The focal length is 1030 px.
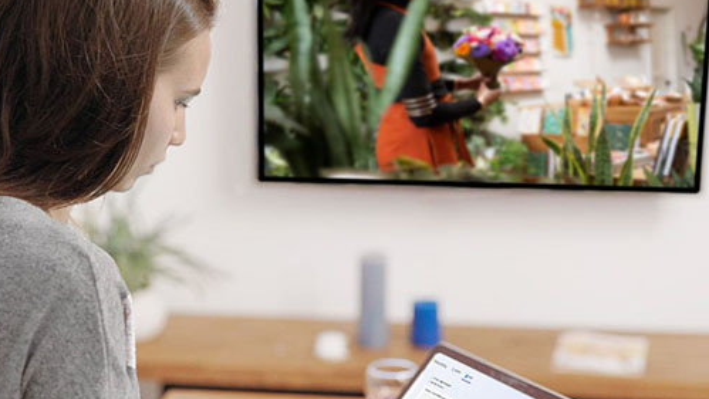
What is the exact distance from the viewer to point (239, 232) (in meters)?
3.25

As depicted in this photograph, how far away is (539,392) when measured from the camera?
1467mm

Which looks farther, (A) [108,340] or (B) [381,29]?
(B) [381,29]

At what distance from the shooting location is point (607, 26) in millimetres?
2935

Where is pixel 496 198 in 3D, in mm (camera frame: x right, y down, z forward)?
(436, -4, 3171)

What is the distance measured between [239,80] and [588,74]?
103cm

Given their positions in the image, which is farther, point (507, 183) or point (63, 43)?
point (507, 183)

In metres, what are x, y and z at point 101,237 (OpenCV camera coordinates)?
(-0.76, 0.12, 3.09)

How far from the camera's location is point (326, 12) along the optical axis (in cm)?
298

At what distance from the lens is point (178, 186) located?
3.22m

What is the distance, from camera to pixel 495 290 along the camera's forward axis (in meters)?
3.22

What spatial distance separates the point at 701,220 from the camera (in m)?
3.12

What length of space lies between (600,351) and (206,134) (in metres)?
1.33

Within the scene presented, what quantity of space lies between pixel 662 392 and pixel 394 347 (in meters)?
0.74

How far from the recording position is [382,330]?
9.71 feet

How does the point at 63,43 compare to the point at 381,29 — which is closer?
the point at 63,43

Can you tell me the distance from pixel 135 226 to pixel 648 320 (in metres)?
1.62

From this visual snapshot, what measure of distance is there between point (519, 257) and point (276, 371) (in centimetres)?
87

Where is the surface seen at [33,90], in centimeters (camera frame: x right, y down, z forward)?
(-30, -10, 95)

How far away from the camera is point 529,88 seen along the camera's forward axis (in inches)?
118

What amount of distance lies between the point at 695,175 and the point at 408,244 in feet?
2.85
